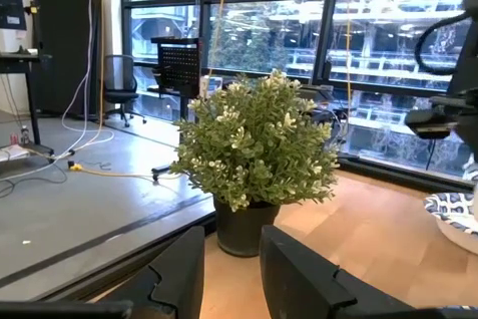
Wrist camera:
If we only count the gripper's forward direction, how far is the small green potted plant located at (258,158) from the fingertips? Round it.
Something like 0.22 meters.
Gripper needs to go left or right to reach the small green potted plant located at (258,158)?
Hmm, right.
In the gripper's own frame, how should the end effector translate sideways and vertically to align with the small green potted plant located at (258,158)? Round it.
It's 0.04 meters to the right and 0.03 meters down.
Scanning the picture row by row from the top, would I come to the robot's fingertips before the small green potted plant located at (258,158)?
No.
